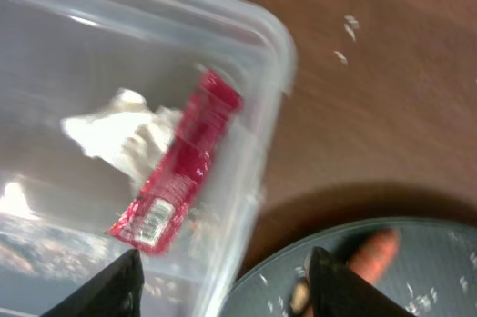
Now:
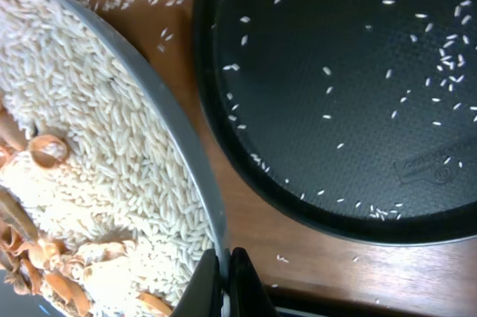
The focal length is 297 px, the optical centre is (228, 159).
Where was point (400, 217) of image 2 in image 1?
out of view
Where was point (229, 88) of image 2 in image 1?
out of view
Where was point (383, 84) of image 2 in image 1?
out of view
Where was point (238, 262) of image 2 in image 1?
on the gripper
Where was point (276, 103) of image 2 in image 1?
out of view
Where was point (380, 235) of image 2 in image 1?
out of view
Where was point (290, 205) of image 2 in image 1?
out of view
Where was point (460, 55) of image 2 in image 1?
out of view
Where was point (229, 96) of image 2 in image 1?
out of view
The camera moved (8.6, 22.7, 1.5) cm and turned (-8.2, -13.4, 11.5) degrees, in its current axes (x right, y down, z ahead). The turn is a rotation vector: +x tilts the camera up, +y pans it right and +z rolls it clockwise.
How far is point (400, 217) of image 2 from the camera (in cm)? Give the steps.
Match in image 1: out of view, so can't triangulate
Depth by eye ~ 29.3 cm
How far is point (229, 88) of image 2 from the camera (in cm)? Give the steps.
Match in image 1: out of view, so can't triangulate
Depth by eye ~ 27.6 cm
